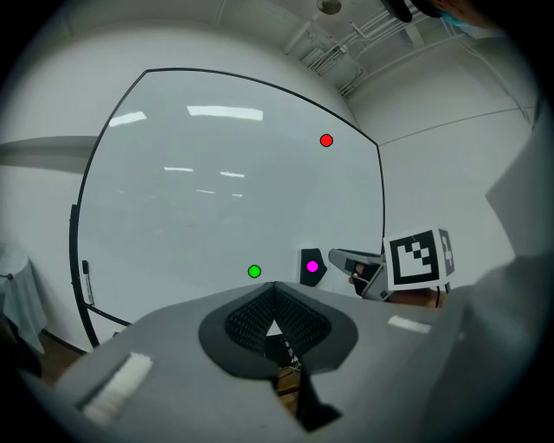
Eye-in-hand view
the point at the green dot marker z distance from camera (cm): 31.9
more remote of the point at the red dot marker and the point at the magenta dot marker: point at the red dot marker
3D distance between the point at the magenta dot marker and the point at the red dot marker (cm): 44.9
